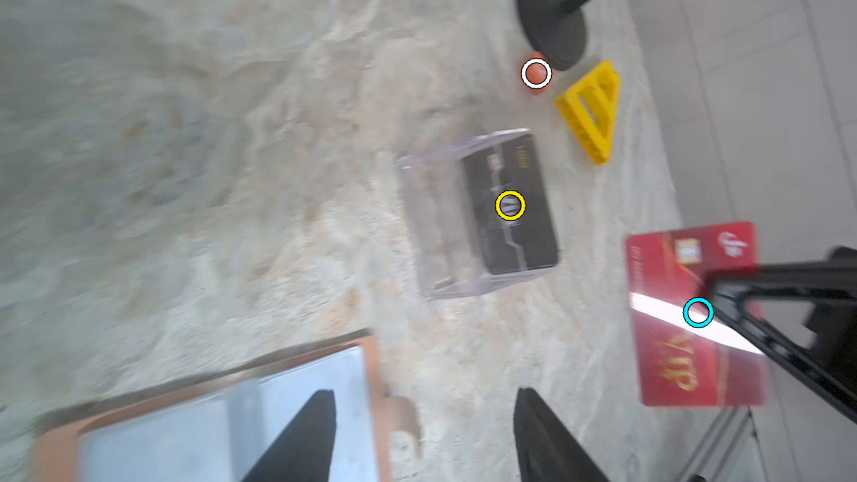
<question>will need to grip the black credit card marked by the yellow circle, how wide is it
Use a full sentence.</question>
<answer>The width of the black credit card marked by the yellow circle is 54mm.</answer>
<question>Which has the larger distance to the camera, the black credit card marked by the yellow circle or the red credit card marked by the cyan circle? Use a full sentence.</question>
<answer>For the black credit card marked by the yellow circle versus the red credit card marked by the cyan circle, the deeper object is the black credit card.</answer>
